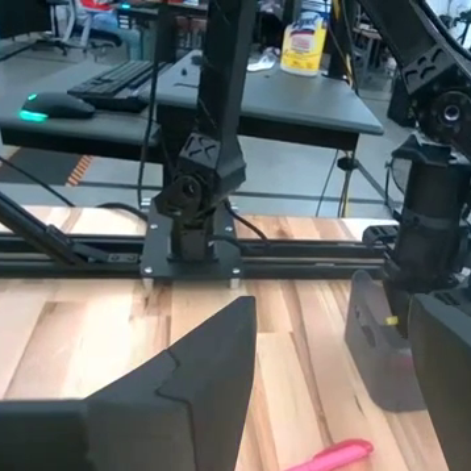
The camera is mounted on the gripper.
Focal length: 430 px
Prompt: fingertips to the slim pink marker seen at <353, 449> under 8 in? (yes/no)
Response: No

